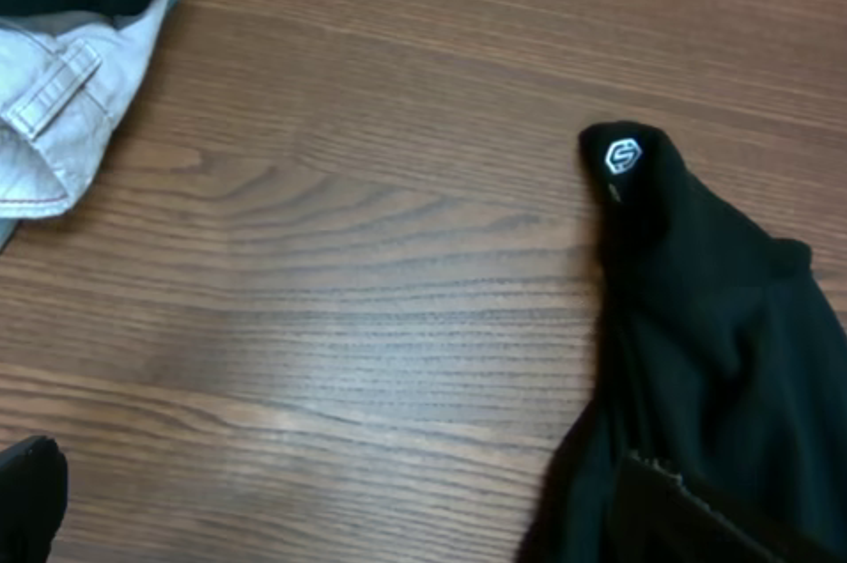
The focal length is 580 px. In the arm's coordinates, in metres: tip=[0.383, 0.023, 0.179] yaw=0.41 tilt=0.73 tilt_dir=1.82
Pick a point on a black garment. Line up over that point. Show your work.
Black garment: at (727, 399)
Going straight down, the gripper lands at: (283, 439)
Gap right in the picture ≈ 0.197 m
Gap up in the picture ≈ 0.018 m
Picture right, in the arm's axes = (cos(yaw), sin(yaw)) = (cos(0.41), sin(0.41)) = (0.917, 0.399)
Picture up, in the arm's axes = (-sin(yaw), cos(yaw)) = (-0.399, 0.917)
Move = gap right * picture right + gap up * picture up = 0.197 * (0.917, 0.399) + 0.018 * (-0.399, 0.917) = (0.173, 0.095) m
Target = tip + move = (0.383, 0.023) + (0.173, 0.095) = (0.556, 0.118) m
Distance to move = sqrt(0.173^2 + 0.095^2) = 0.197 m
Lined up already (within 0.02 m)? 0.197 >= 0.02, so no
